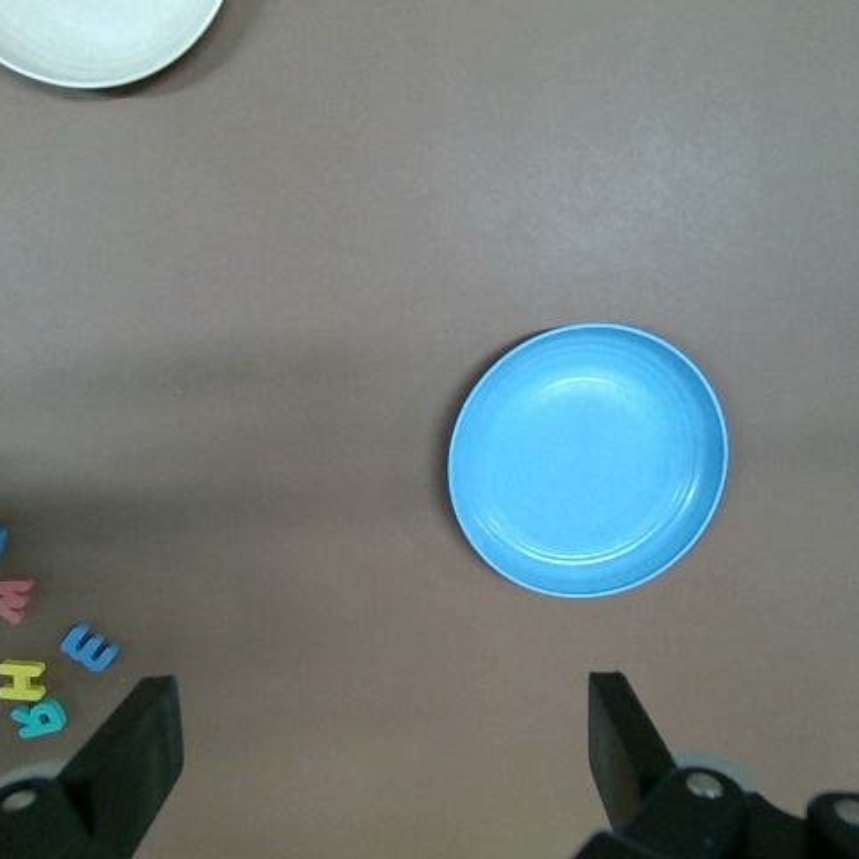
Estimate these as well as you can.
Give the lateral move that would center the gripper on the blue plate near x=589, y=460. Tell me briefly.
For the blue plate near x=589, y=460: 12.8 centimetres to the right.
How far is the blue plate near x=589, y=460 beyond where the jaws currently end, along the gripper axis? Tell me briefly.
Something like 34.0 centimetres.
